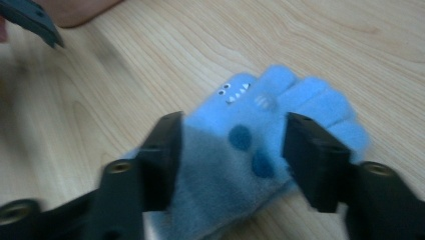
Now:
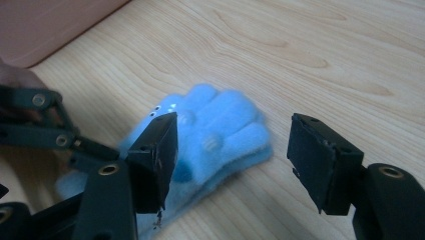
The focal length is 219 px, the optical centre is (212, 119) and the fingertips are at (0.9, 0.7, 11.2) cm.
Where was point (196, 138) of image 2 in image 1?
[276, 128]
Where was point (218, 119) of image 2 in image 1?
[303, 110]
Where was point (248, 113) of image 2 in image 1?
[340, 109]
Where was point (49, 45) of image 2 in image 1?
[99, 3]
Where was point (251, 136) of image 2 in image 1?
[347, 136]
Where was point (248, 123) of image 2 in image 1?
[339, 120]
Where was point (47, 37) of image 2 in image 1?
out of view
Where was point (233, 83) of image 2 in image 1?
[310, 69]
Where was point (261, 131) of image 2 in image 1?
[358, 132]
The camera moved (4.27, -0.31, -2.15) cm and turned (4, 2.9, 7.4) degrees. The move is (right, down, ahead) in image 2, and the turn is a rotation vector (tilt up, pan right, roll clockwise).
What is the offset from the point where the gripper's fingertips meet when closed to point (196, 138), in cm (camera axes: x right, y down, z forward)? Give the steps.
In image 1: (276, 128)
Lens distortion: small
Corrected for the turn = (276, 128) rotated by (-4, -2.9, -7.4) degrees = (266, 136)
Shift in x = 266 - 196 = 70 px
Pixels from centre = 266 - 212 = 54 px
Depth = (focal length · move right - pixels from centre · move ahead) / shift = (219 · 4.27 - 54 · (-2.15)) / 70 = (935.13 - (-116.1)) / 70 = 1051.23 / 70 = 15.0 cm
Right of the camera = (x - centre x) · depth / focal length = (196 - 212) · 15.0 / 219 = -1.1 cm
Down from the camera = (y - centre y) · depth / focal length = (138 - 119) · 15.0 / 219 = 1.3 cm
Offset = (right, down, depth) - fingertips = (-1.1, 1.3, 15.0) - (0.9, 0.7, 11.2) = (-2.0, 0.6, 3.8) cm
Is that point where the fingertips would close? no
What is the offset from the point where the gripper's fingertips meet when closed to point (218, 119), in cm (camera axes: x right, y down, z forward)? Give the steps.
In image 1: (303, 110)
Lens distortion: small
Corrected for the turn = (303, 110) rotated by (-4, -2.9, -7.4) degrees = (289, 115)
Shift in x = 289 - 218 = 71 px
Pixels from centre = 289 - 212 = 77 px
Depth = (focal length · move right - pixels from centre · move ahead) / shift = (219 · 4.27 - 77 · (-2.15)) / 71 = (935.13 - (-165.55)) / 71 = 1100.68 / 71 = 15.5 cm
Right of the camera = (x - centre x) · depth / focal length = (218 - 212) · 15.5 / 219 = 0.4 cm
Down from the camera = (y - centre y) · depth / focal length = (119 - 119) · 15.5 / 219 = 0.0 cm
Offset = (right, down, depth) - fingertips = (0.4, 0.0, 15.5) - (0.9, 0.7, 11.2) = (-0.5, -0.7, 4.3) cm
Is that point where the fingertips would close? no
